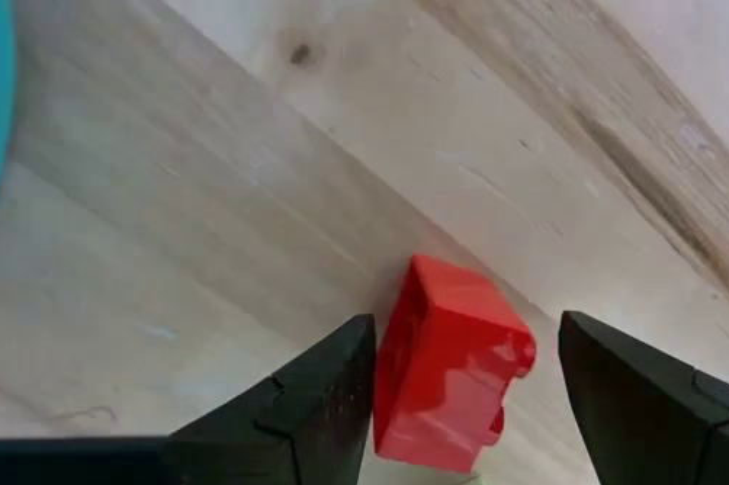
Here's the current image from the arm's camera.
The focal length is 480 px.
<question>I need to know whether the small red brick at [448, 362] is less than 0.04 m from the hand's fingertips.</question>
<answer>Yes</answer>
